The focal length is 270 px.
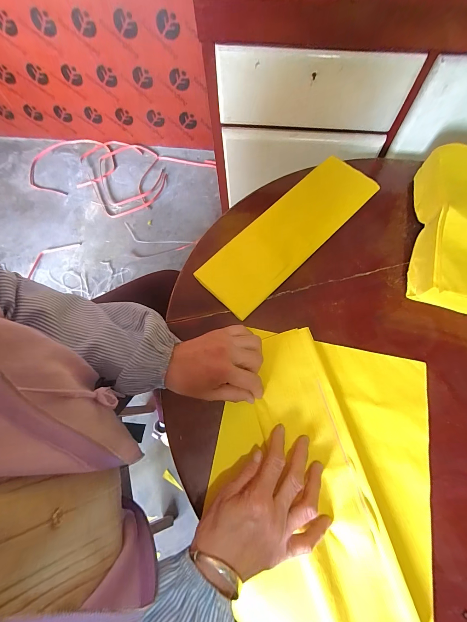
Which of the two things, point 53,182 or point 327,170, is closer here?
point 327,170

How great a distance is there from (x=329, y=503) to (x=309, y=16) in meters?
0.66

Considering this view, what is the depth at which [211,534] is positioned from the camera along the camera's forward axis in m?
0.27

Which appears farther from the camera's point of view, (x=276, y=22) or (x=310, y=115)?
(x=310, y=115)

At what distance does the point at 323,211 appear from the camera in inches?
18.82

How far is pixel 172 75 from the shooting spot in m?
0.96

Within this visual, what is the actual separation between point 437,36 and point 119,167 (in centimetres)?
117.6

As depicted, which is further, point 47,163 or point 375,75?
point 47,163

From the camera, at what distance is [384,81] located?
46.0 centimetres

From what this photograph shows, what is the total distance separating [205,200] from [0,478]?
110.0cm

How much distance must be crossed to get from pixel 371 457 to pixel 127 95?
1.36 meters

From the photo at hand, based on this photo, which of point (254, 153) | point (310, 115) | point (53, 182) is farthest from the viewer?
point (53, 182)

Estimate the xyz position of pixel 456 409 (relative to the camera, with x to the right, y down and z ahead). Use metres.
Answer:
(0.303, 0.134, 0.371)

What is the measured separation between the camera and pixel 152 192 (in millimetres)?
1156

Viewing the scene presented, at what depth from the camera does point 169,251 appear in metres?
1.05

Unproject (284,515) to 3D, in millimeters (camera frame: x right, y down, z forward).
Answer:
(55, 218, 291)

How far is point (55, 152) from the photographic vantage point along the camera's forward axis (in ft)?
4.17

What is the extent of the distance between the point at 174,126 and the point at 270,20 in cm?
86.5

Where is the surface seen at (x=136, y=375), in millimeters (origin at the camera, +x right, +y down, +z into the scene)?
(-115, 77, 325)

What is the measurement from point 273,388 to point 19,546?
0.934ft

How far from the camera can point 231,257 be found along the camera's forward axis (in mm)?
449

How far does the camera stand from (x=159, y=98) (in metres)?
1.05

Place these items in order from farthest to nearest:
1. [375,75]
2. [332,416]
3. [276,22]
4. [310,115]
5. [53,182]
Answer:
1. [53,182]
2. [310,115]
3. [375,75]
4. [276,22]
5. [332,416]
